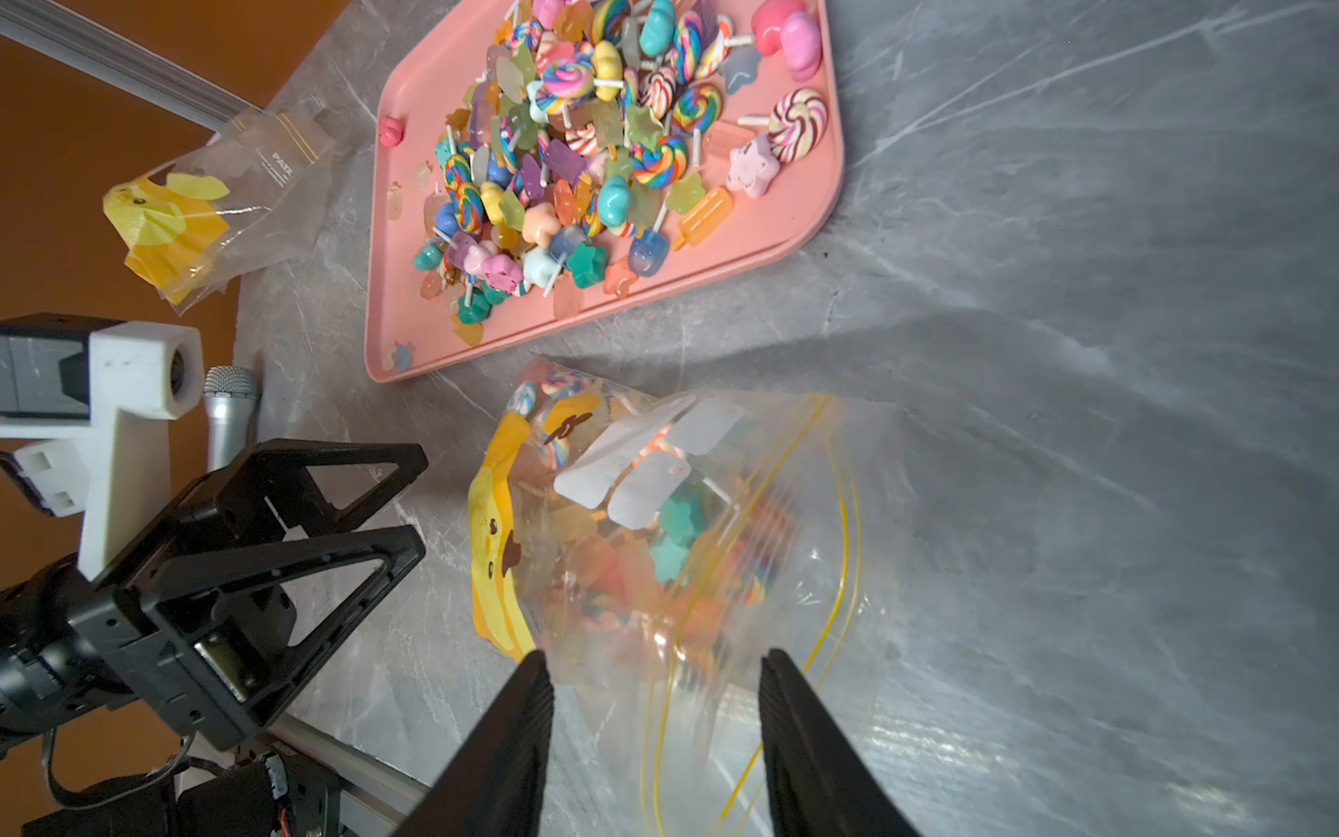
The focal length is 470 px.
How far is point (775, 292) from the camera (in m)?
0.211
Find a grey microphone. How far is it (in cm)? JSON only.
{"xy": [230, 381], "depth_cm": 52.6}
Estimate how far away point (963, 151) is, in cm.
17.6
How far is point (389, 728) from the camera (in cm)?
34.3
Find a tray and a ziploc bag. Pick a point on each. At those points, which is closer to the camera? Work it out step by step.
Tray: at (415, 344), depth ≈ 36.8 cm
Ziploc bag: at (225, 213), depth ≈ 43.4 cm
Compare the depths: 36.8 < 43.4
Answer: tray
